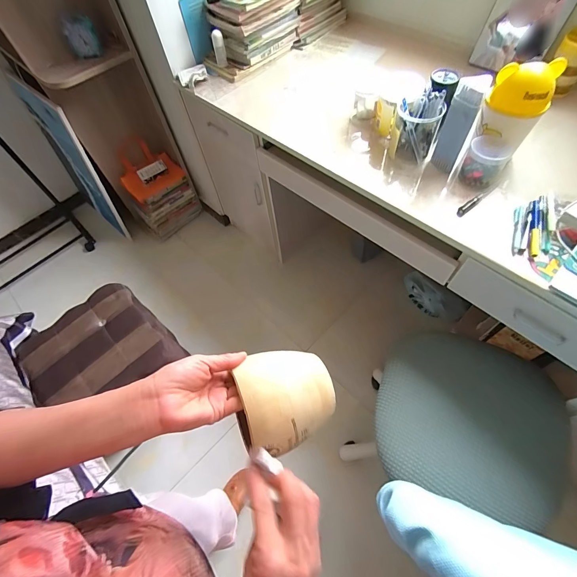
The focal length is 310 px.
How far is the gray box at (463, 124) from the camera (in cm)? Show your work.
Edges: (484, 74), (440, 172)
Actual span ≈ 24.4 cm
Apparent span = √((484 - 440)² + (172 - 74)²) = 107 px
Distance from the camera = focal length · actual span / apparent span = 310 · 24.4 / 107 = 70.7 cm
